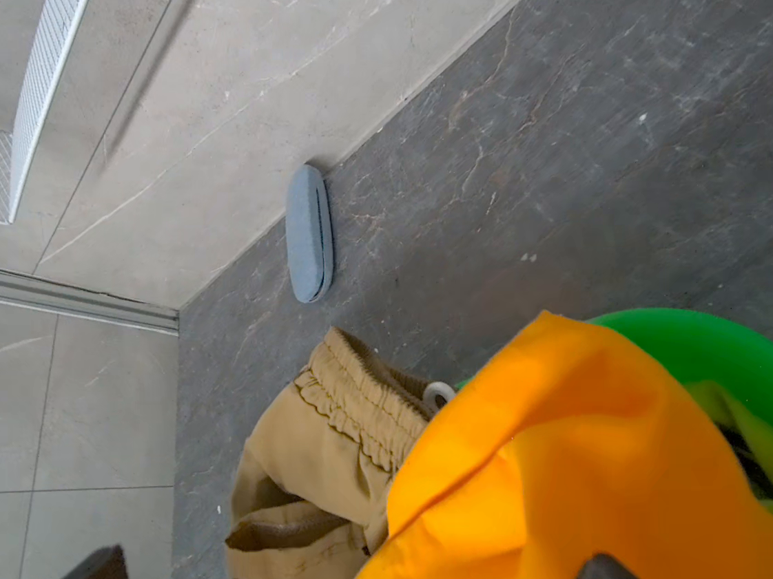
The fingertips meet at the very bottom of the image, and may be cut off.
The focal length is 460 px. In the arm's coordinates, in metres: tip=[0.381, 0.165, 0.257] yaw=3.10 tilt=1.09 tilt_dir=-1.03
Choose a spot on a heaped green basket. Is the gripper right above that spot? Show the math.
Heaped green basket: at (701, 346)
Where the gripper would land: (676, 522)
Gap right in the picture ≈ 0.045 m
Gap up in the picture ≈ 0.065 m
Picture right, in the arm's axes = (cos(yaw), sin(yaw)) = (cos(3.10), sin(3.10)) = (-0.999, 0.042)
Picture up, in the arm's axes = (-sin(yaw), cos(yaw)) = (-0.042, -0.999)
Move = gap right * picture right + gap up * picture up = 0.045 * (-0.999, 0.042) + 0.065 * (-0.042, -0.999) = (-0.048, -0.063) m
New position = tip + move = (0.381, 0.165) + (-0.048, -0.063) = (0.333, 0.102) m
Length of the move = sqrt((-0.048)^2 + (-0.063)^2) = 0.079 m
Lined up (within 0.02 m)? 0.079 >= 0.02, so no
